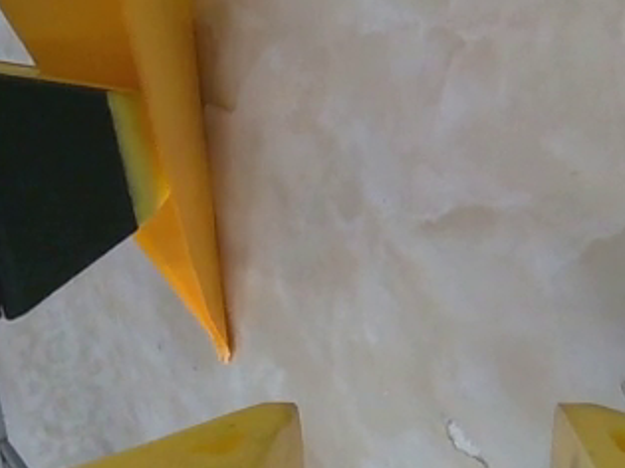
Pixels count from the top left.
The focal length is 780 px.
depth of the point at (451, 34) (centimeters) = 13.3
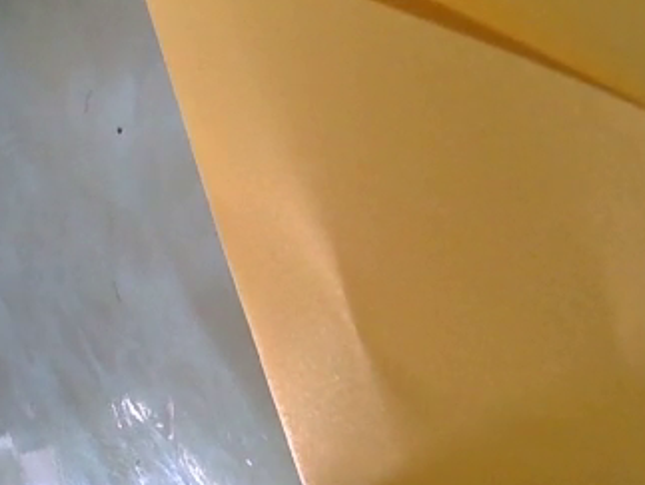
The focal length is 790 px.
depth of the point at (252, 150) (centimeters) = 8.4
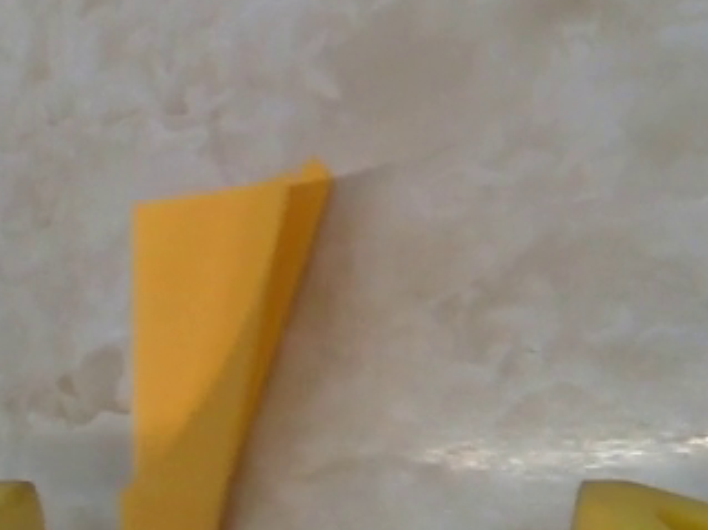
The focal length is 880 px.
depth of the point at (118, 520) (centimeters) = 31.0
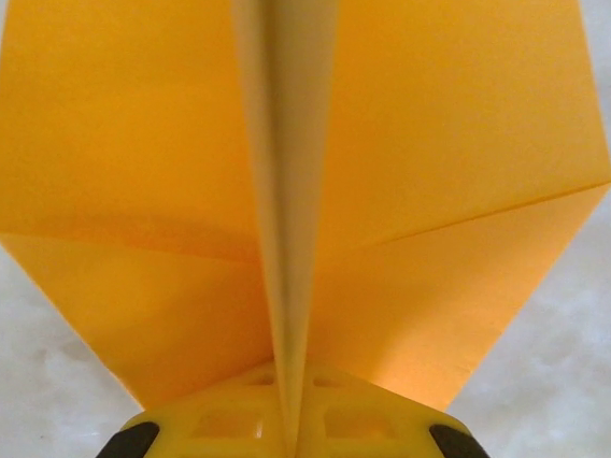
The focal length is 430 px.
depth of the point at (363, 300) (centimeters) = 9.2
